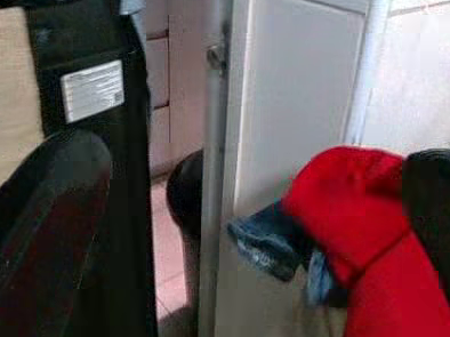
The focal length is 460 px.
Operator: Does the white label fit in 2 cm of space side to side? (yes/no)
Robot: No
Operator: For this image, determine the depth of the red garment.
Robot: 23.8 cm
Operator: distance from camera to the white label?
Robot: 40.5 cm
Operator: Taking depth into account, what's the distance between the white label and the red garment?
Robot: 26.9 cm
